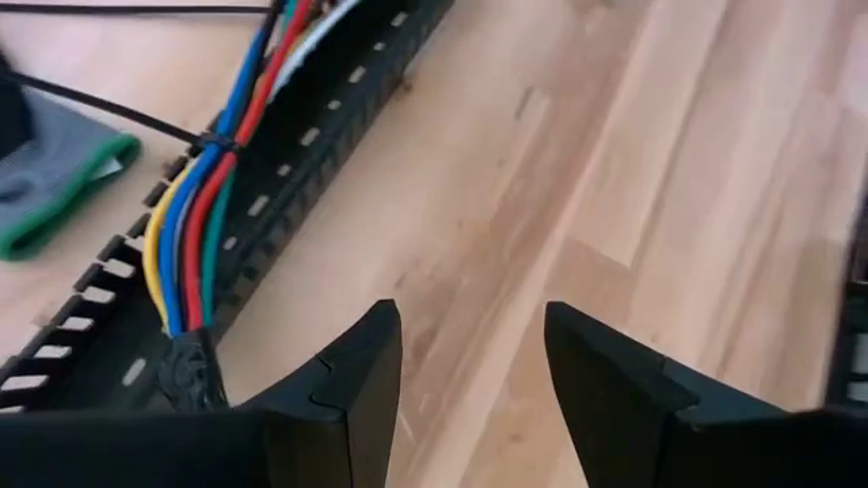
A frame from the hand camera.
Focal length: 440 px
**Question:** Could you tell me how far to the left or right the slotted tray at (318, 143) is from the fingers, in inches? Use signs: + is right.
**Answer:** -2.9

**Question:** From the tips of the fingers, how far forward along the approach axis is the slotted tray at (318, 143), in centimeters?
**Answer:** 13.9

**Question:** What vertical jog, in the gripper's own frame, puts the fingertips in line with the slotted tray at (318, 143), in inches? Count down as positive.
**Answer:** -1.1

